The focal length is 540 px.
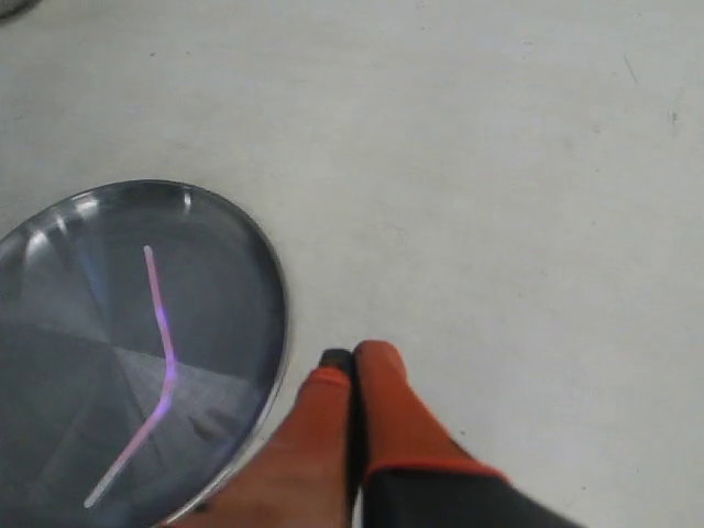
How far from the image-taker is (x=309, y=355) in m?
0.370

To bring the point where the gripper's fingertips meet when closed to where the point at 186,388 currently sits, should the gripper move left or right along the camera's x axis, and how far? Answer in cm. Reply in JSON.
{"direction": "left", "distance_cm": 10.7}

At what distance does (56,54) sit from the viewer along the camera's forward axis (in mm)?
495

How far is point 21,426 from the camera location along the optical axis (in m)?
0.350

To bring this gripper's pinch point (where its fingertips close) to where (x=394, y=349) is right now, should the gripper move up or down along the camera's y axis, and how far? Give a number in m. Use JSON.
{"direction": "down", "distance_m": 0.039}

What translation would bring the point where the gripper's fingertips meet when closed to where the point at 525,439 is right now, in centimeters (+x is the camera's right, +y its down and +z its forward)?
(10.5, 8.8, 21.5)

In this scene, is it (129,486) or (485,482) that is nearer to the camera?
(485,482)

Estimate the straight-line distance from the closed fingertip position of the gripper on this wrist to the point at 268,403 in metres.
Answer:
0.240

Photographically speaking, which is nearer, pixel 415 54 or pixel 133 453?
pixel 133 453

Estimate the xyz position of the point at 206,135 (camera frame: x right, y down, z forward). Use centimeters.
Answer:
(-11.6, -8.5, 43.6)

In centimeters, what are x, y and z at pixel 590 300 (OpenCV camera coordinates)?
(16.3, 4.0, 37.3)

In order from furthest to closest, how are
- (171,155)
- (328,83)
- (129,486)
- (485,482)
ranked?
(328,83) > (171,155) > (129,486) > (485,482)

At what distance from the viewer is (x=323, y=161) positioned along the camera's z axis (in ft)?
1.479

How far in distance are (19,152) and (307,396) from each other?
45.2 centimetres

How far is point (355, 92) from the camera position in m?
0.483

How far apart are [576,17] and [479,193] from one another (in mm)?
212

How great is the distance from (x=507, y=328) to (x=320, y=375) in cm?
29.3

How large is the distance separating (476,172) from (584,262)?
0.106 metres

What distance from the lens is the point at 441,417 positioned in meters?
0.346

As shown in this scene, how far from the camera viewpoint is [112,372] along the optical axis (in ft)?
1.184

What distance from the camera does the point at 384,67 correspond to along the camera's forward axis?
494 mm

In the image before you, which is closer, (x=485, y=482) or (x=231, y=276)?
(x=485, y=482)

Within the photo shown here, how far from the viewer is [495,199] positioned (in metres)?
0.419

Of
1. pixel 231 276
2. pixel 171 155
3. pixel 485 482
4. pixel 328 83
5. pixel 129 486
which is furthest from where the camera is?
pixel 328 83

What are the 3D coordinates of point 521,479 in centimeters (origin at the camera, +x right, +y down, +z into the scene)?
(10.2, 14.1, 32.5)

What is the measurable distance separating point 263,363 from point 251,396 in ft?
0.071

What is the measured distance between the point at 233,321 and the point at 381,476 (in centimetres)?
30.2
